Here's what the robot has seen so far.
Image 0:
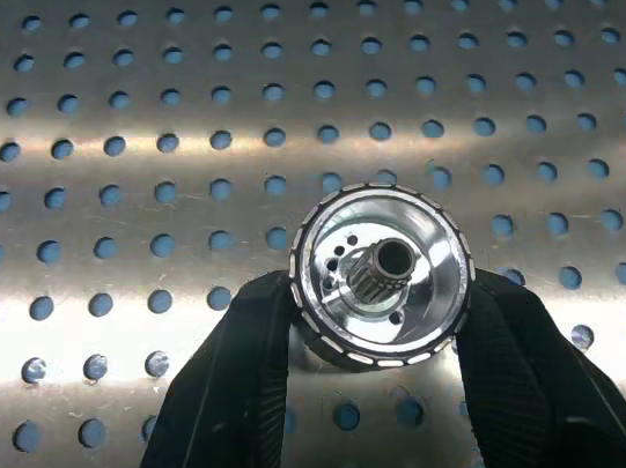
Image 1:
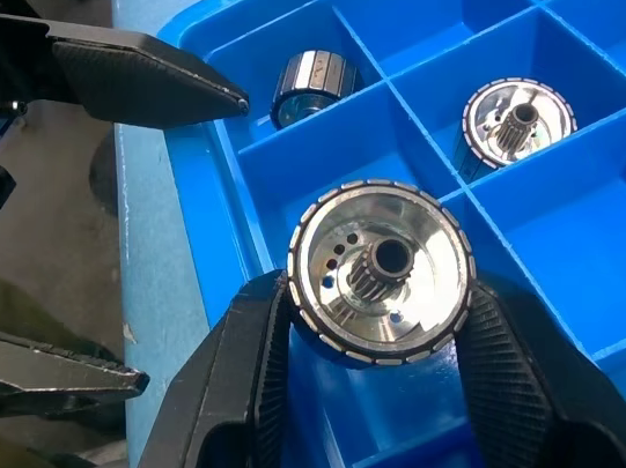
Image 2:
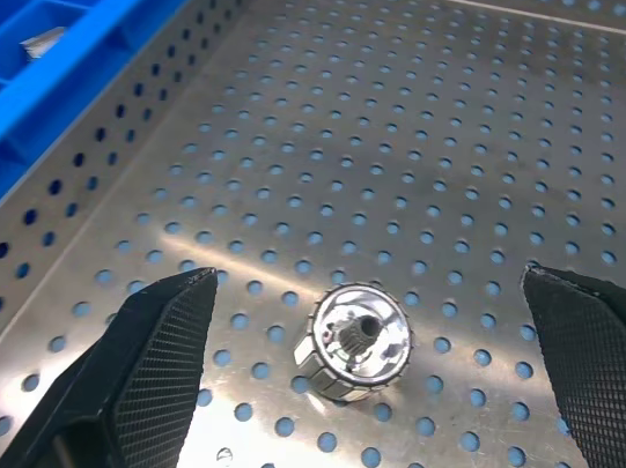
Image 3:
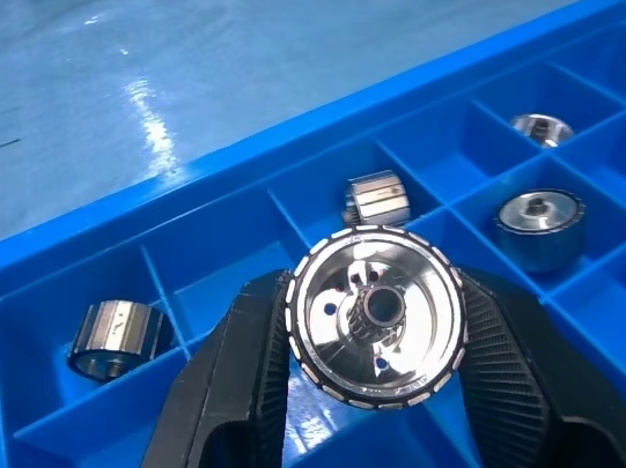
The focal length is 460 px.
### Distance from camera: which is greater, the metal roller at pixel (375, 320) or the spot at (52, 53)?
The spot at (52, 53).

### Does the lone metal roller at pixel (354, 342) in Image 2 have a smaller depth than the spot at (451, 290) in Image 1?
No.

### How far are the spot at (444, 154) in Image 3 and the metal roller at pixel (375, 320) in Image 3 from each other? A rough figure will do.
164 mm.

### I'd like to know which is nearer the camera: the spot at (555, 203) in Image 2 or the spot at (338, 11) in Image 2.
The spot at (555, 203) in Image 2.

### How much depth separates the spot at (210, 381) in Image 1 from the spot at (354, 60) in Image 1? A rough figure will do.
110 mm.

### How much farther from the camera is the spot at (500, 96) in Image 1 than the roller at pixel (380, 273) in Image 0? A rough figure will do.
67 mm.

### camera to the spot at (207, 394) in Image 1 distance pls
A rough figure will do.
64 mm.

